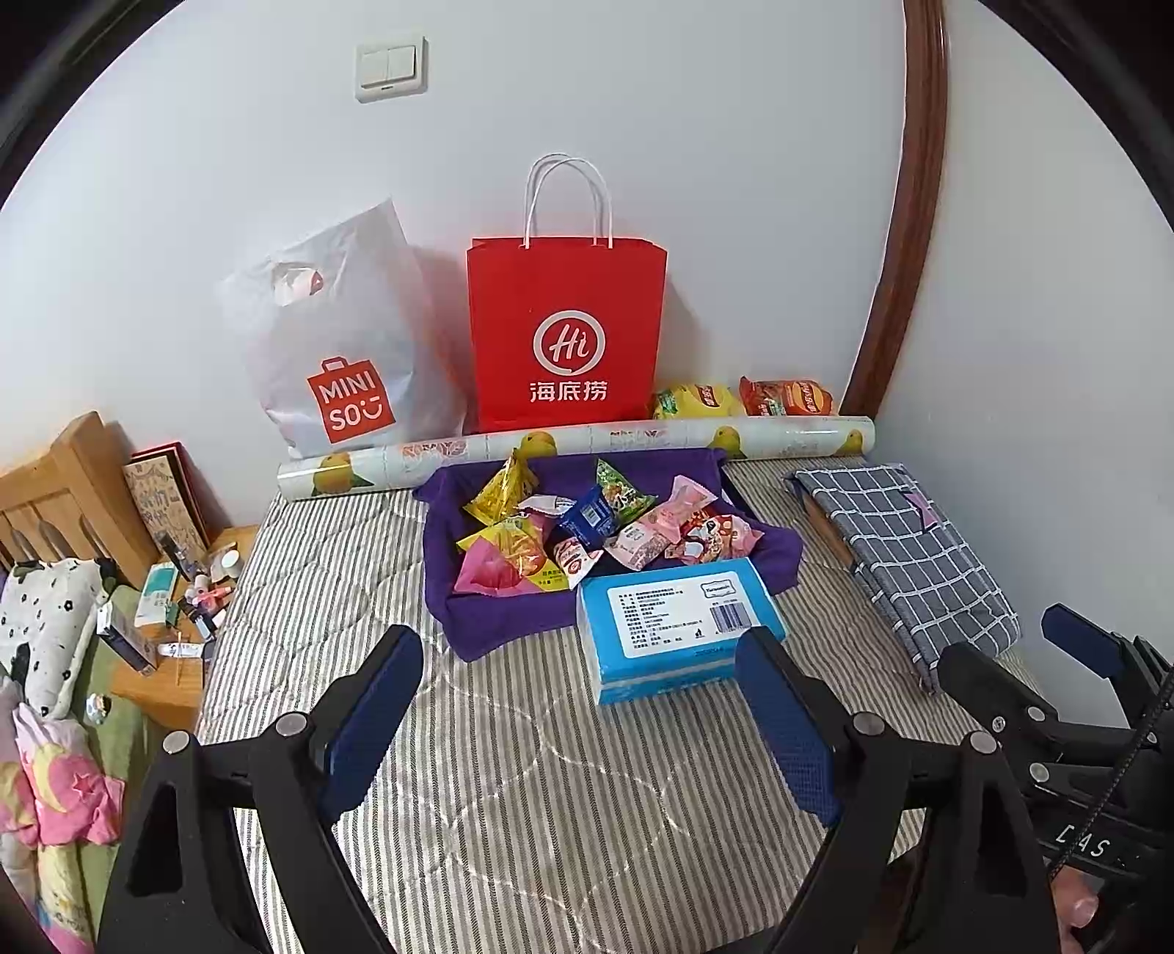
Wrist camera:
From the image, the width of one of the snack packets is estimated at 0.047 meters.
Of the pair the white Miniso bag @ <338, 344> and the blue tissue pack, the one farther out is the white Miniso bag.
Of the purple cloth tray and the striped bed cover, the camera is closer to the striped bed cover.
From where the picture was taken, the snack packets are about 0.411 meters away.
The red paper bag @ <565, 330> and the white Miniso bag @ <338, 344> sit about 0.253 meters from each other.
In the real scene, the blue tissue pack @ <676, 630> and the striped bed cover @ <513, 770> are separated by 0.158 meters, point to point.
